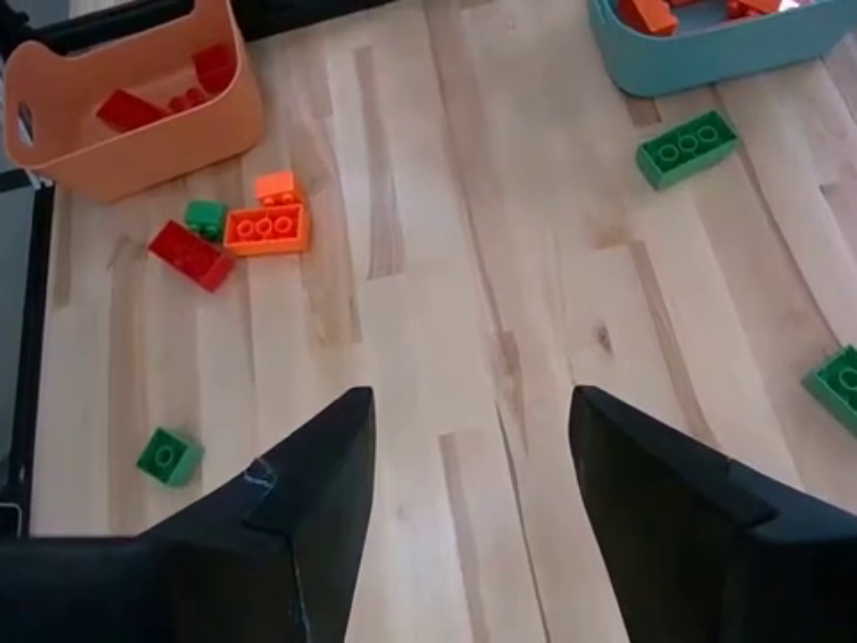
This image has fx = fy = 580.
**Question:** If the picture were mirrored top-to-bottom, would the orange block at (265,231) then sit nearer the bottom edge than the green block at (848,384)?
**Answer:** yes

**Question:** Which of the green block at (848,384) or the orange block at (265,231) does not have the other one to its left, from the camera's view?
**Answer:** the orange block

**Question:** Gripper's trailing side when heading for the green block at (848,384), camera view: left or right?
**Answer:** left

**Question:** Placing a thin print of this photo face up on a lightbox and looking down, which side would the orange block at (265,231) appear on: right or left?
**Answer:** left

